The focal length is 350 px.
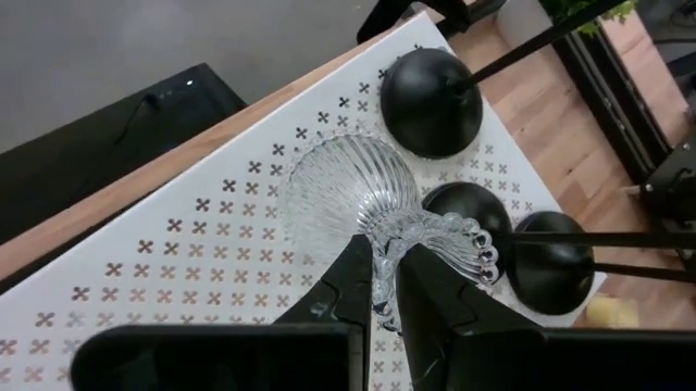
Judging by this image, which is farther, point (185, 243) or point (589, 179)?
point (589, 179)

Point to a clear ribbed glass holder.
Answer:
(348,196)

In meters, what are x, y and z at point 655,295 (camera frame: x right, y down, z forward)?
(0.427, 0.137, 0.488)

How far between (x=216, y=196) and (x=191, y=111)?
0.554 m

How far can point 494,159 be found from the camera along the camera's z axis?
9.16 inches

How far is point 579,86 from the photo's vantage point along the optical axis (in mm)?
482

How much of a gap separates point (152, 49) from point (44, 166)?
639mm

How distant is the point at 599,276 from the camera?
25.0 cm

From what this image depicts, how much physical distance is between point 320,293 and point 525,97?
47.2 cm

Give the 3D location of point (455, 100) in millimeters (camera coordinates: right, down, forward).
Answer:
(60, -56, 200)

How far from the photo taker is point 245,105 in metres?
0.725

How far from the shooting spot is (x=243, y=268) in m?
0.176

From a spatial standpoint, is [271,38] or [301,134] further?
[271,38]

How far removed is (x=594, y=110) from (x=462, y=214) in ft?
1.369

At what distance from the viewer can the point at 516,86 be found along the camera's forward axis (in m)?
0.449

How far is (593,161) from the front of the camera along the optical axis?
0.479 m

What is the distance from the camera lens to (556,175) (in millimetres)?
454

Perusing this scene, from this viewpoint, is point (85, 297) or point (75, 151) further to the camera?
point (75, 151)
